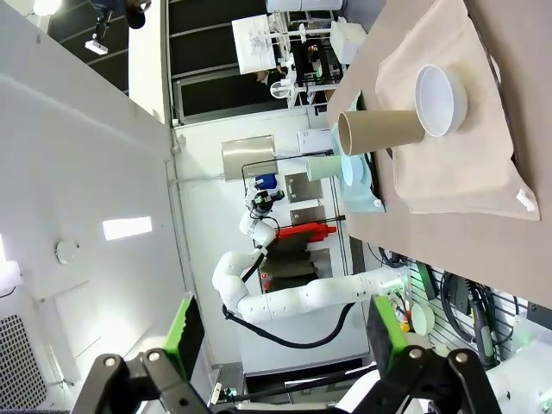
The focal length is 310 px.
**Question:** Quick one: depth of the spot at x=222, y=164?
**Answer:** Close to 4.179 meters.

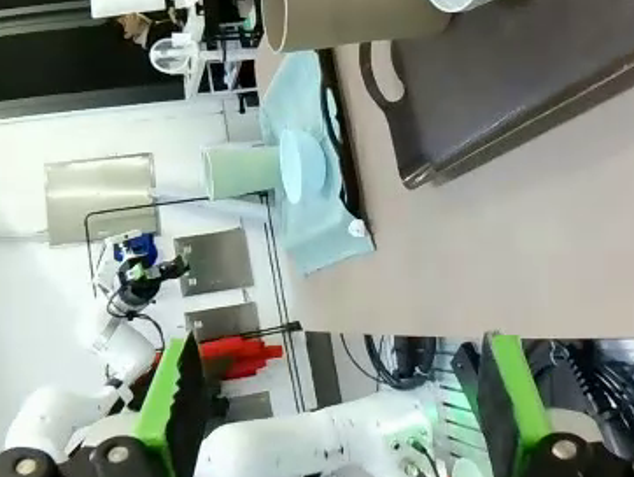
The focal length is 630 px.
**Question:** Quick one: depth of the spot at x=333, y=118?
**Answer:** Close to 0.850 meters.

